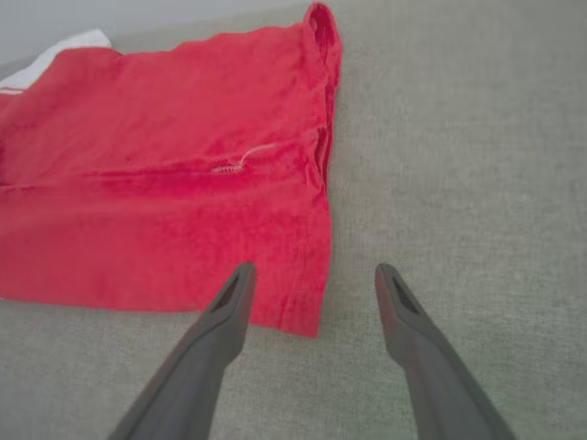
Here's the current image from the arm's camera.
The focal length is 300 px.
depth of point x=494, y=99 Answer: 17.6 centimetres
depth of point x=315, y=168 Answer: 17.2 centimetres
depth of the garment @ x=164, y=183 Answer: 19.9 centimetres
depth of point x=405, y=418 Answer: 13.0 centimetres
